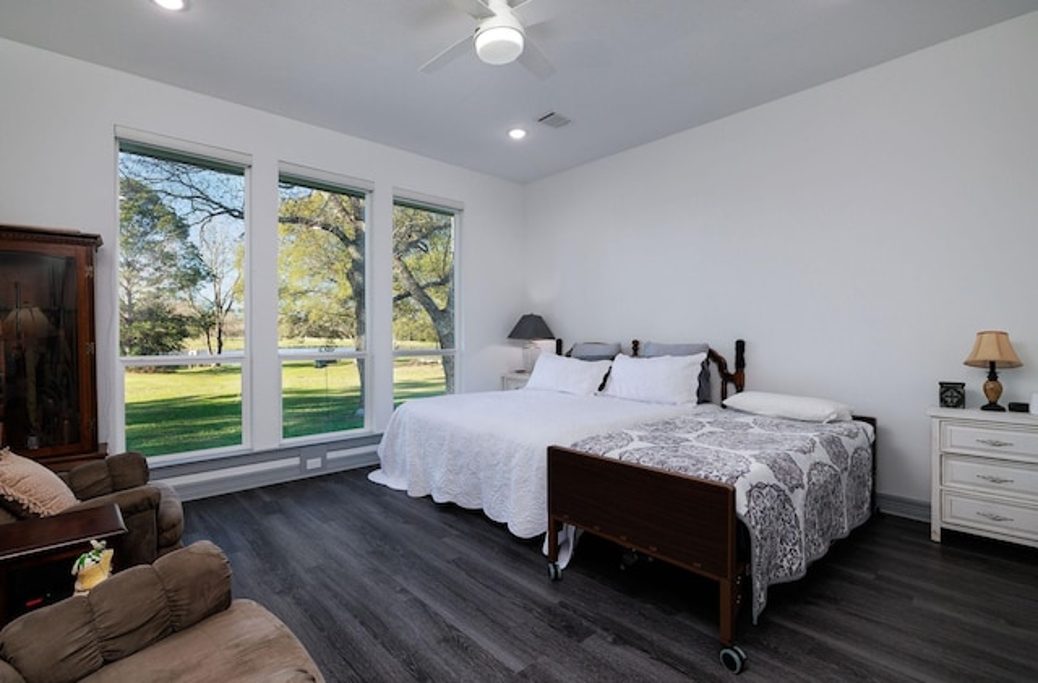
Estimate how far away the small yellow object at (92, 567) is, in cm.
148.6
